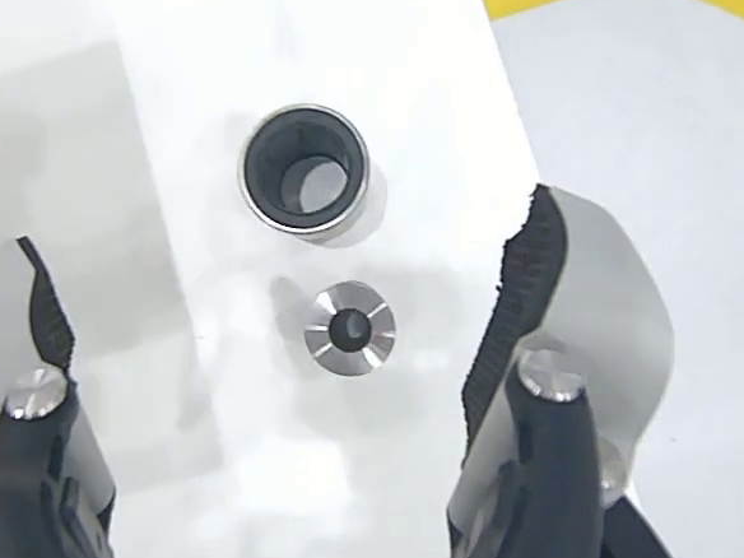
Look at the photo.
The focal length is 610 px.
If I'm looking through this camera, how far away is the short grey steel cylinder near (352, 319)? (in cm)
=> 25.1 cm
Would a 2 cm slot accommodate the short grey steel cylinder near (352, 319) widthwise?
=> No
